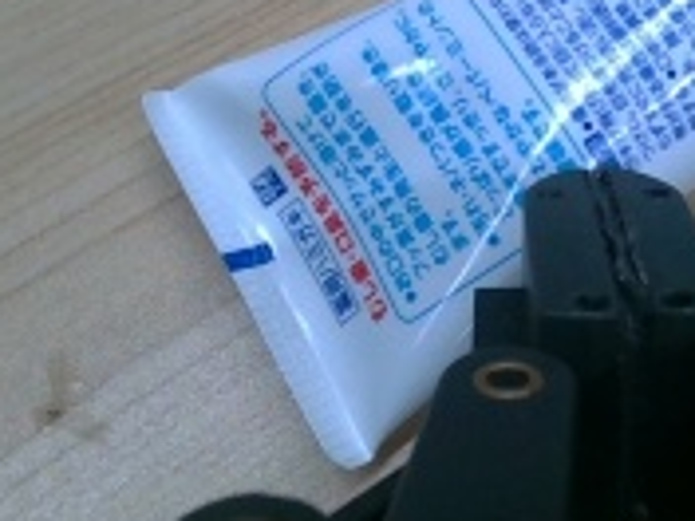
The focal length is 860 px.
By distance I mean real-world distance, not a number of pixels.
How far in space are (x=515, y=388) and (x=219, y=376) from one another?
65mm

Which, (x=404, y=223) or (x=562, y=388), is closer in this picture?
(x=562, y=388)

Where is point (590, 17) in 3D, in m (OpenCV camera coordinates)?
(0.033, -0.033, 0.113)

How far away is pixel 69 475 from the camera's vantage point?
12.6 cm

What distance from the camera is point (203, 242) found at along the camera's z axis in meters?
0.134

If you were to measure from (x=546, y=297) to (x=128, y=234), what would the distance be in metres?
0.077

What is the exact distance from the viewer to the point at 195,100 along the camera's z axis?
0.130 m

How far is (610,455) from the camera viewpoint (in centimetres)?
7.7

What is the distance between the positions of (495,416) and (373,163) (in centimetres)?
5.8

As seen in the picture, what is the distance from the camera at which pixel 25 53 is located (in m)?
0.145

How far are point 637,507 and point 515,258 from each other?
4.3 cm

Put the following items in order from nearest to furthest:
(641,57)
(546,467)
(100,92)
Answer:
(546,467) < (641,57) < (100,92)

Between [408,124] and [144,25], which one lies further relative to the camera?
[144,25]

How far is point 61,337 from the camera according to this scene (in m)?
0.132

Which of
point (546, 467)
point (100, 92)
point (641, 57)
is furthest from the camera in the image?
point (100, 92)

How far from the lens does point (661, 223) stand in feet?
0.279

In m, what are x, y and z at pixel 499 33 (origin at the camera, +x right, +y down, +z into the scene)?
(0.021, -0.031, 0.115)

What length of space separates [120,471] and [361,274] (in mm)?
42

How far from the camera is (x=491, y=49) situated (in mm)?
115

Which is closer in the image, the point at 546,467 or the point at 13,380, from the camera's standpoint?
the point at 546,467

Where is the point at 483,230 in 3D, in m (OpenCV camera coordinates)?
(0.019, -0.004, 0.115)

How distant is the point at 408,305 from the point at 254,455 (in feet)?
0.098

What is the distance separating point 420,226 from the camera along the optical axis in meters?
0.117
